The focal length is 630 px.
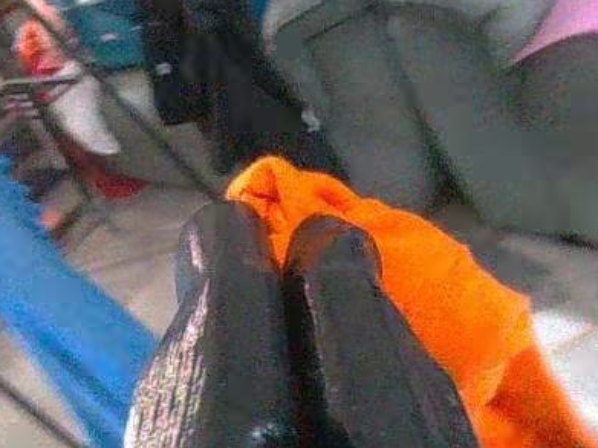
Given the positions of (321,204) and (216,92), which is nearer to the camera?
(321,204)

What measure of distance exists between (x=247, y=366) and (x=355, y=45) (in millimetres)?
911

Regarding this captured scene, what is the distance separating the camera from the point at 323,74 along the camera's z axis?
99.7 centimetres

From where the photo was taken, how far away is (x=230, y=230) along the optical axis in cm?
9.0

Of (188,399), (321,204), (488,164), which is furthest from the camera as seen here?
(488,164)

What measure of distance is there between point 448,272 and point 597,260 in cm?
99.5

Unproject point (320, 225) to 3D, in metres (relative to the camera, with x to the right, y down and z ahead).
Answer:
(0.003, 0.000, 0.098)

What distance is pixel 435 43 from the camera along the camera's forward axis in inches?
33.37

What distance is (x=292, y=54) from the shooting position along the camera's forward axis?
38.47 inches

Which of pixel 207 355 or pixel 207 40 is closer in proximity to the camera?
pixel 207 355

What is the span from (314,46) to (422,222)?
0.89 meters

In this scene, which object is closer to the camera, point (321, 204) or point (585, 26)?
point (321, 204)

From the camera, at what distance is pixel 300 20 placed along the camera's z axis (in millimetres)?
924

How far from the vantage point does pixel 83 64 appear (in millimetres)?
1153

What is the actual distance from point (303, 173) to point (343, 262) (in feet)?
0.10

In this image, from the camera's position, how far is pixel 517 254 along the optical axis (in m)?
1.07

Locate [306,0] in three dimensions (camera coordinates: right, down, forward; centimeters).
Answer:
(0.9, -32.9, 90.3)

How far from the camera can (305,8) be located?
0.91 metres

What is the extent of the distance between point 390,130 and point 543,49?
0.32 meters

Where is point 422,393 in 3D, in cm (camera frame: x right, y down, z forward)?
(1.2, 1.7, 6.5)

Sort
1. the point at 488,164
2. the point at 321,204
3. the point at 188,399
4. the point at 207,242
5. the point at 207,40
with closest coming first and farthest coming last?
the point at 188,399 < the point at 207,242 < the point at 321,204 < the point at 207,40 < the point at 488,164

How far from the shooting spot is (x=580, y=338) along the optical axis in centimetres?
93.3
